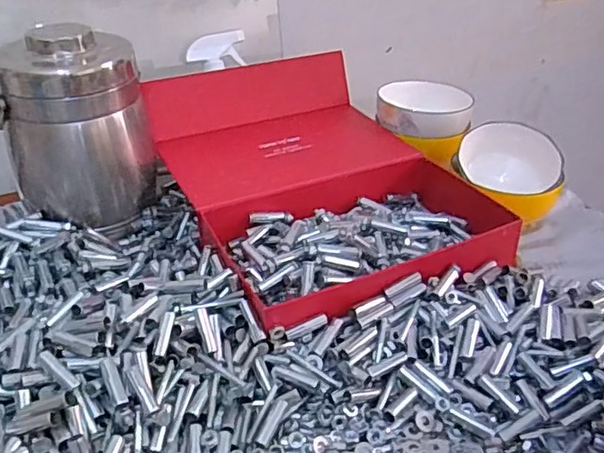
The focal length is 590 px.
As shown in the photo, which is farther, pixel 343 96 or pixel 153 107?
pixel 343 96

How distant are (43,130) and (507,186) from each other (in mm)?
570

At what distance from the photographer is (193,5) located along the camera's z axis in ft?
2.667

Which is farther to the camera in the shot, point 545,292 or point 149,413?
point 545,292

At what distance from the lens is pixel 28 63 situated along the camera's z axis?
627mm

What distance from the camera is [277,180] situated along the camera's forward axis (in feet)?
2.242

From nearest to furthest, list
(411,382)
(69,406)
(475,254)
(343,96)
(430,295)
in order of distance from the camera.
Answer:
(69,406)
(411,382)
(430,295)
(475,254)
(343,96)

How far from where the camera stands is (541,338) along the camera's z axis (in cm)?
53.6

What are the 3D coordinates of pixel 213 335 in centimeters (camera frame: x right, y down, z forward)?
(-7.6, 9.3, 50.0)

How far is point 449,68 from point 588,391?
0.727 metres

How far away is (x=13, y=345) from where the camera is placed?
19.01 inches

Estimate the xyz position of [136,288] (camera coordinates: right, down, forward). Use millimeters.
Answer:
(-146, 55, 517)

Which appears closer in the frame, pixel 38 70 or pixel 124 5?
pixel 38 70

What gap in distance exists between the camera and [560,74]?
4.104 feet

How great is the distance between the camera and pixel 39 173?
25.96 inches

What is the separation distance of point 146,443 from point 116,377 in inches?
2.15

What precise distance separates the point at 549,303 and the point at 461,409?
0.501 ft

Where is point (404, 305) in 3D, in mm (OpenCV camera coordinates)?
(95, 74, 544)

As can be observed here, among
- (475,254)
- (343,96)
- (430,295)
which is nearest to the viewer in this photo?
(430,295)

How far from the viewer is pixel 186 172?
69.0 centimetres

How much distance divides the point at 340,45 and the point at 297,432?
0.681m

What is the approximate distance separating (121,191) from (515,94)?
2.848 ft

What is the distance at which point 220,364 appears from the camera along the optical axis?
1.600 feet
